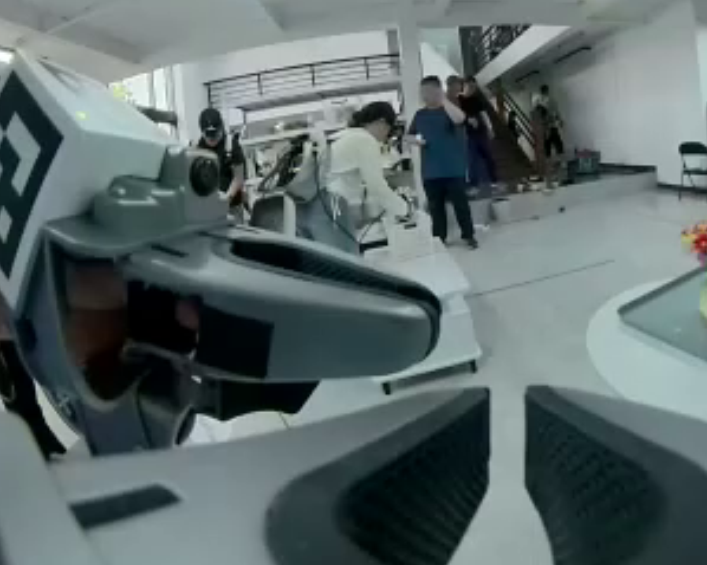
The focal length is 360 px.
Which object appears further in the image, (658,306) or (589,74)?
(589,74)

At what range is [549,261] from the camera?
260.0cm

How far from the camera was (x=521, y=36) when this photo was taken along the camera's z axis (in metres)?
4.151

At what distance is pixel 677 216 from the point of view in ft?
8.613

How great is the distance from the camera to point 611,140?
13.999 ft

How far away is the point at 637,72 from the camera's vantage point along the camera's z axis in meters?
3.365

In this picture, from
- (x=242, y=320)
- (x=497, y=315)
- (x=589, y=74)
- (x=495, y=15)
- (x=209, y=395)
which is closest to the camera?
(x=242, y=320)

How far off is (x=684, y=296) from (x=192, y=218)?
30.95 inches

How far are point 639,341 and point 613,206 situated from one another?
4229 millimetres

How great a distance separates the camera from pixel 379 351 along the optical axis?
122 millimetres

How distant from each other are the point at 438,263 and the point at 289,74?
4019 mm

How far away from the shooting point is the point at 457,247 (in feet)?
11.713

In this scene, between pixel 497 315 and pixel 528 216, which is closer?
pixel 497 315

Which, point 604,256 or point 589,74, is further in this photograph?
point 589,74

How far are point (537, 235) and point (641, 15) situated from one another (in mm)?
3773

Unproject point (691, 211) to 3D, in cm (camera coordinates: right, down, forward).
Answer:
(358.7, -64.3, 263.8)

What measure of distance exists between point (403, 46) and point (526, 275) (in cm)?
303.9

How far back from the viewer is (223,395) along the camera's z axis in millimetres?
193

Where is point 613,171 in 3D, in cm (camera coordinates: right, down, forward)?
(382.2, -161.1, 418.3)

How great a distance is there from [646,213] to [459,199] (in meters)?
2.204

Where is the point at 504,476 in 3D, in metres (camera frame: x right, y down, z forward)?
(0.447, 0.671, 1.088)

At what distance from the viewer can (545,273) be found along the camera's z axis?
2.422 m

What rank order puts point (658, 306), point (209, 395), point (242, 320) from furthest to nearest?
point (658, 306), point (209, 395), point (242, 320)
